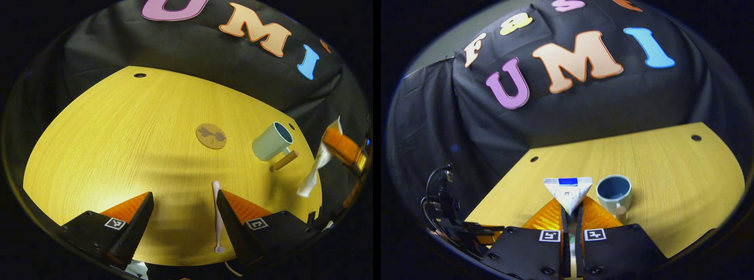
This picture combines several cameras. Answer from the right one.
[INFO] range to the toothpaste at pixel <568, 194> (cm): 10.8
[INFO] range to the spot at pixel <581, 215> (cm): 8.5
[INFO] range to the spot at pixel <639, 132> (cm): 57.3
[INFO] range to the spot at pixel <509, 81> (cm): 57.2
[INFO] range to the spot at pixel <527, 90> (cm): 59.4
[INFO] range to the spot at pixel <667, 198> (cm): 21.4
